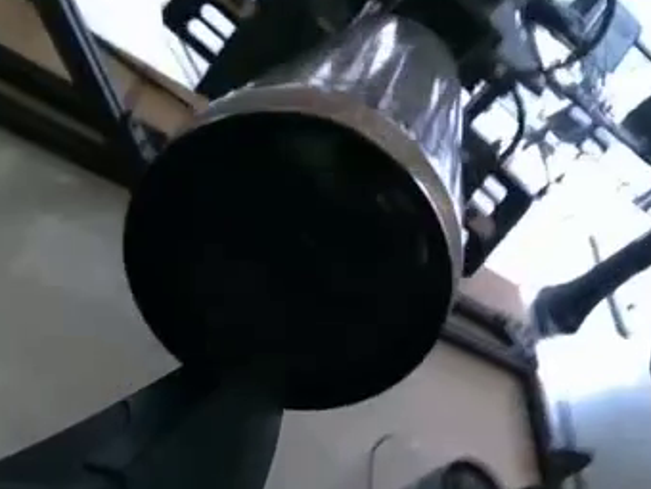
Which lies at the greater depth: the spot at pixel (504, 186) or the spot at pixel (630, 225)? spot at pixel (630, 225)
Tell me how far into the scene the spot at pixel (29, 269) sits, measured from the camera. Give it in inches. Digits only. 18.9
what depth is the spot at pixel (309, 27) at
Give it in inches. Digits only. 9.9
